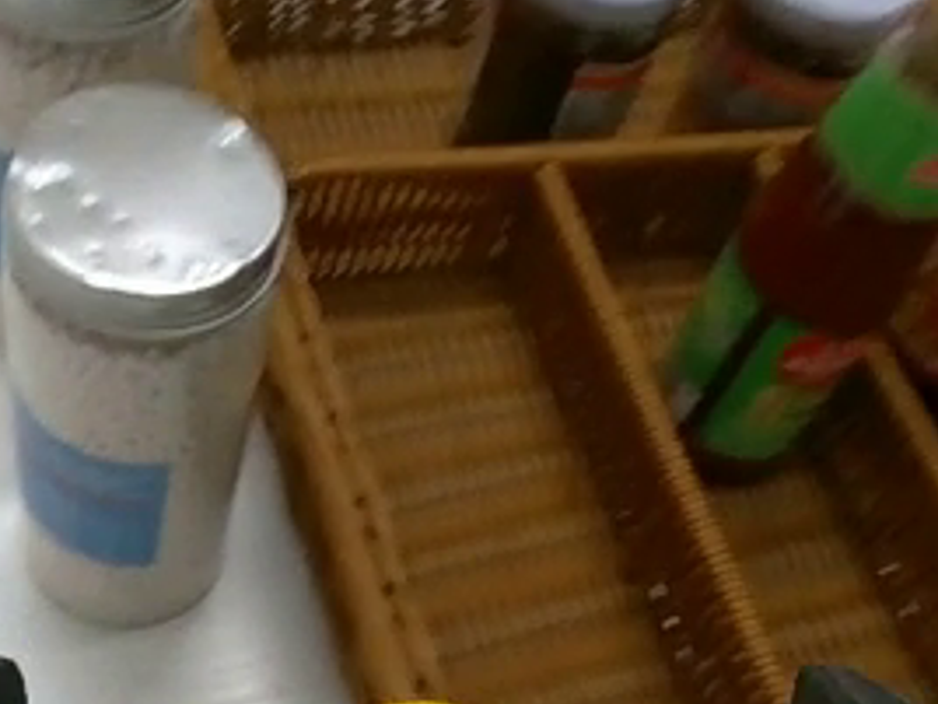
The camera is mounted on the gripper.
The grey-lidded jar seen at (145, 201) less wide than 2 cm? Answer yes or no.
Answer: No
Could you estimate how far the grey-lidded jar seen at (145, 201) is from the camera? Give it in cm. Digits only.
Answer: 27.7
